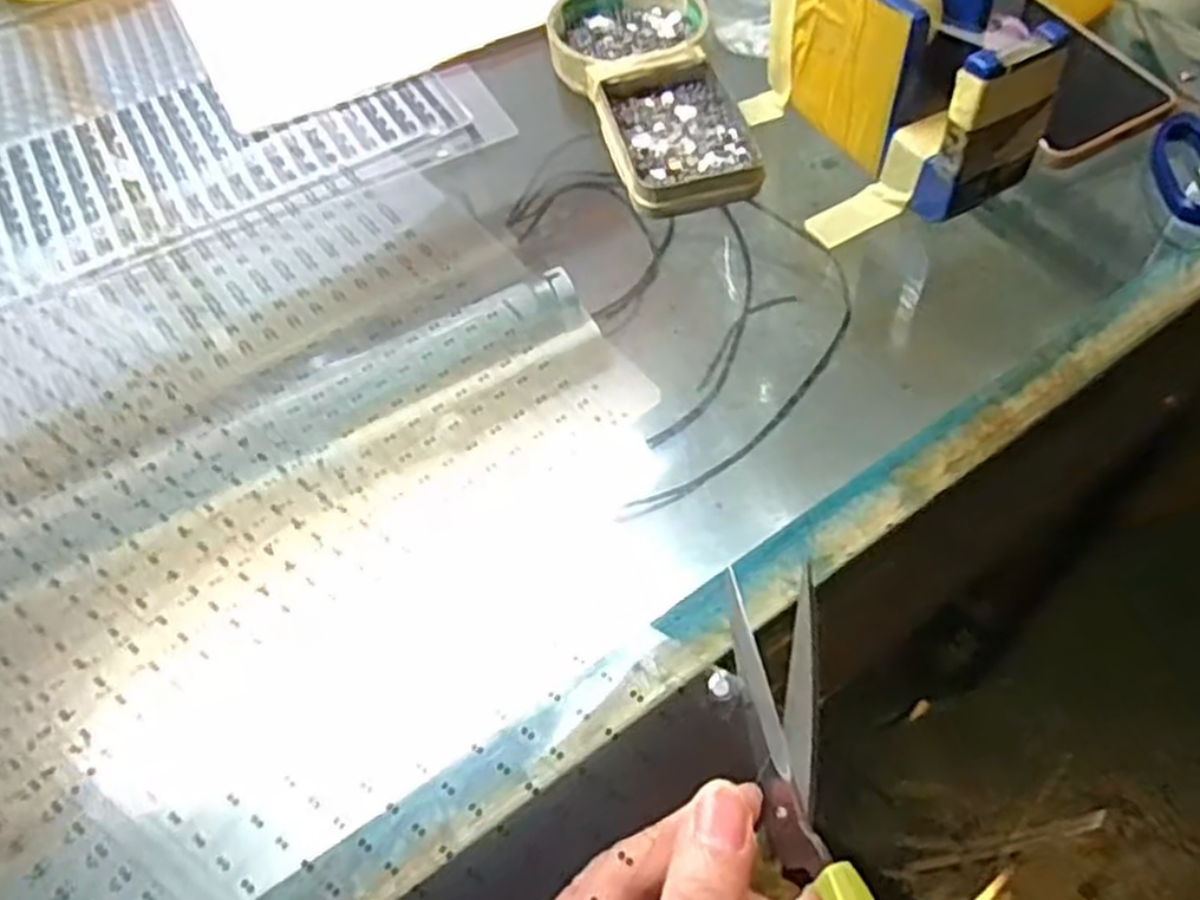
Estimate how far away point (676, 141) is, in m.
0.40
